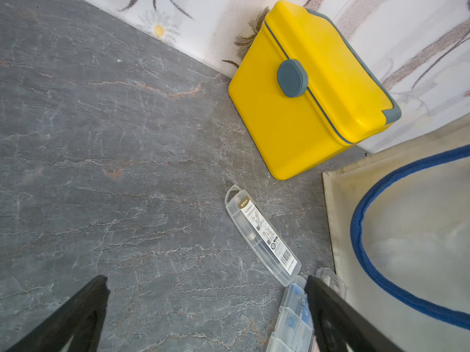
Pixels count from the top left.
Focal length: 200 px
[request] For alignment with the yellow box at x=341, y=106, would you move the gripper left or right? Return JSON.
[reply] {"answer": "right"}
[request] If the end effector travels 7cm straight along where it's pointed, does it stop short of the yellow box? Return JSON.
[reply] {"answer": true}
